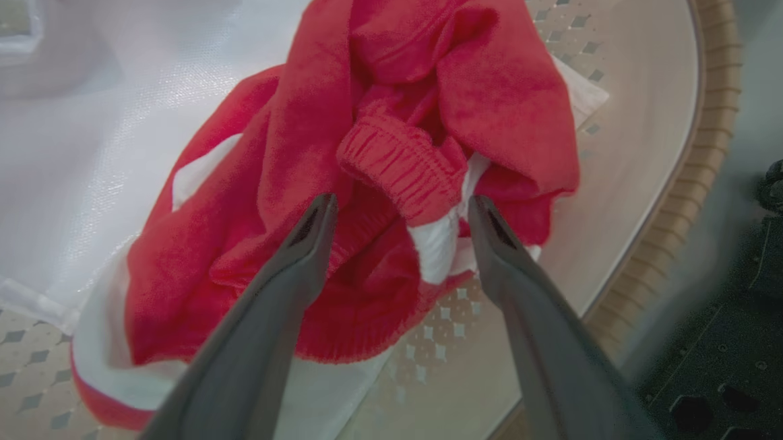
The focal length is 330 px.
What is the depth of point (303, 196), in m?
0.111
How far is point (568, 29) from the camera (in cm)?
15.6
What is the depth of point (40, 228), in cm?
13.5
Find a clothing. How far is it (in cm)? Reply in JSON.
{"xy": [434, 56], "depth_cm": 11.1}
